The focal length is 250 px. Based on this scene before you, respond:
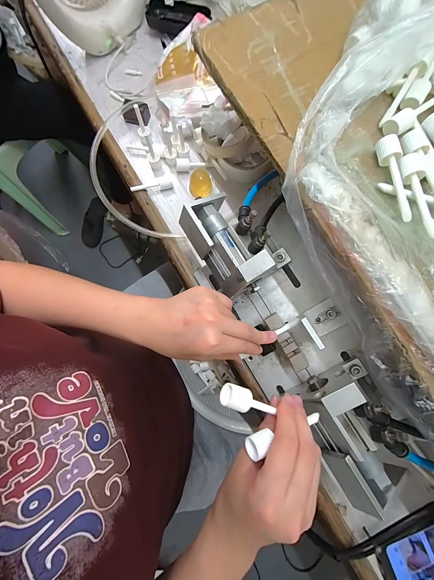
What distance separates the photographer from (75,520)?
165mm

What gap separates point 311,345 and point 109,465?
0.244 metres

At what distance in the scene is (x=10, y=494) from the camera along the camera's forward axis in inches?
5.98

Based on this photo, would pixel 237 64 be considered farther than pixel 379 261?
Yes

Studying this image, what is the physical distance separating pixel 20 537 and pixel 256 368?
252 millimetres

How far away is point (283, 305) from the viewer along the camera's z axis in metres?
0.322

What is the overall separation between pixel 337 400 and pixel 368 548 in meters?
0.205

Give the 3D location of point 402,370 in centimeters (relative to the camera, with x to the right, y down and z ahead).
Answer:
(15.7, 6.8, 21.0)

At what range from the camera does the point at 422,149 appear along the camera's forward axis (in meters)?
0.228

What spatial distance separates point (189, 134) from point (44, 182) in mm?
1285

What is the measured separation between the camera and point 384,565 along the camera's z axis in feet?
0.985

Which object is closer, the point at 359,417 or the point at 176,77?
the point at 359,417

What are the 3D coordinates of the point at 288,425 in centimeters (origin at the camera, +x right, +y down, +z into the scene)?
(5.8, 10.9, 20.0)

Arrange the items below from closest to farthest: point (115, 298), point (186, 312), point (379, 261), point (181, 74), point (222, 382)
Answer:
1. point (379, 261)
2. point (186, 312)
3. point (115, 298)
4. point (181, 74)
5. point (222, 382)

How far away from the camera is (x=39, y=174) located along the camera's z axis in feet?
4.172

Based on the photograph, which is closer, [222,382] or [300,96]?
[300,96]

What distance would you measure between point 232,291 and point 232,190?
0.200 metres

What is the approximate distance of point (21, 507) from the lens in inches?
6.02

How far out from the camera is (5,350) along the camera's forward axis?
18.9cm

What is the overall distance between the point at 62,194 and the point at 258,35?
144.1 cm

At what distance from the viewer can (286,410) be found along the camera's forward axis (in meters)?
0.213

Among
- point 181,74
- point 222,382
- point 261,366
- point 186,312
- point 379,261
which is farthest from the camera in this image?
point 222,382

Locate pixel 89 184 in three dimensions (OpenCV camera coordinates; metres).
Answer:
(-0.703, -0.583, 1.368)
